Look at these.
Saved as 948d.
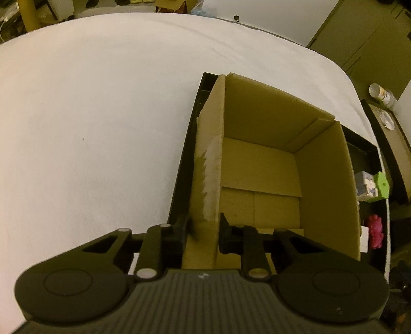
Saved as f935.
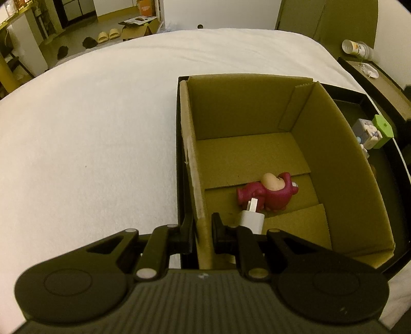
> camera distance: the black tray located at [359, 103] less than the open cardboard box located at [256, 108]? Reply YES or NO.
NO
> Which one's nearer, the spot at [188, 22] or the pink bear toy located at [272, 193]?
pink bear toy located at [272, 193]
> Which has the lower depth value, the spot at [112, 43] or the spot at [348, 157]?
spot at [348, 157]
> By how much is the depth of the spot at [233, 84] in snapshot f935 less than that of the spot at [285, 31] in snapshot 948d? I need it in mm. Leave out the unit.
946
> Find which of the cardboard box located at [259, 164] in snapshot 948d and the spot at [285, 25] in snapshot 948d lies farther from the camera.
spot at [285, 25] in snapshot 948d
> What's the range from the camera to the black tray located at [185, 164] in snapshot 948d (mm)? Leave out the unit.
221
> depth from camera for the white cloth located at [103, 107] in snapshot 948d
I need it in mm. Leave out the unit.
244
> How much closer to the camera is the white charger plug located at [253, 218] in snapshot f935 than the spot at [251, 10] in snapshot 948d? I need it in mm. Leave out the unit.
840
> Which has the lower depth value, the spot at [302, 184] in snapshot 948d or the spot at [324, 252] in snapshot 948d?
spot at [324, 252] in snapshot 948d
